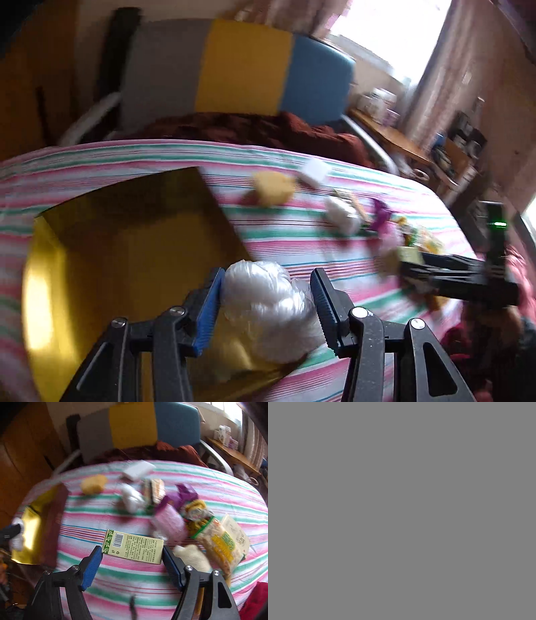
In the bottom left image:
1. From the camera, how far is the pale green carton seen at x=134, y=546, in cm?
The depth is 11.1 cm.
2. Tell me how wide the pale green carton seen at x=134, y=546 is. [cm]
2.9 cm or so.
